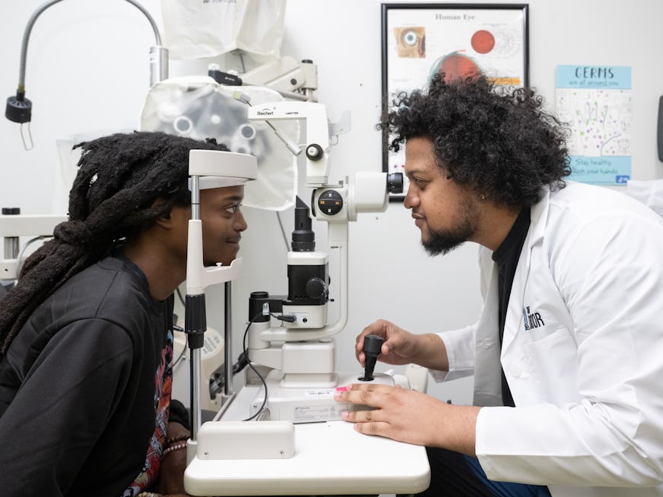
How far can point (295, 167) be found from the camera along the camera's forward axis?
1.71 meters

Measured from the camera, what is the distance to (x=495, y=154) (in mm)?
1095

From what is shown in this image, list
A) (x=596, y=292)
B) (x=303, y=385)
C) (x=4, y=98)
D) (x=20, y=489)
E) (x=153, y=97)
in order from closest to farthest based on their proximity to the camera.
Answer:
(x=20, y=489), (x=596, y=292), (x=303, y=385), (x=153, y=97), (x=4, y=98)

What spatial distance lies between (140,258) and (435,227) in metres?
0.60

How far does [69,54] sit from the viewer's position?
1995mm

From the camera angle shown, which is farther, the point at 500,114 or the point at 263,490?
the point at 500,114

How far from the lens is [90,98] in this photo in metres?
2.00

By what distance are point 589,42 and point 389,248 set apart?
1037 millimetres

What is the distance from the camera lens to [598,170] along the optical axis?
6.75ft

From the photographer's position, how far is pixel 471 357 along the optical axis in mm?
1408

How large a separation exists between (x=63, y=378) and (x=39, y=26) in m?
1.71

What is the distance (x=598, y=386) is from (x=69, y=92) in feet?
6.36

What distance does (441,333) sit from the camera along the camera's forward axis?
144cm

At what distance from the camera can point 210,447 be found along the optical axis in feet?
2.83

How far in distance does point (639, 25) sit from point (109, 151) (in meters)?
1.96

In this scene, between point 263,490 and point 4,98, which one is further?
point 4,98

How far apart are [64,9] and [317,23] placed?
914 mm

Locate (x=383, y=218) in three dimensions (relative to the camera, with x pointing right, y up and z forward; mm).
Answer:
(191, 110, 2038)

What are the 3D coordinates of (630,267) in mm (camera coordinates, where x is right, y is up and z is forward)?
(456, -28, 857)

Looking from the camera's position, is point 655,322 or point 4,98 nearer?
point 655,322

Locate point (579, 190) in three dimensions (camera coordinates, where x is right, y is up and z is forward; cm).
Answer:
(48, 11, 108)

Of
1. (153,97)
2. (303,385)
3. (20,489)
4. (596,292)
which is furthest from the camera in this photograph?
(153,97)

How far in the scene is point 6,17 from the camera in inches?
78.0
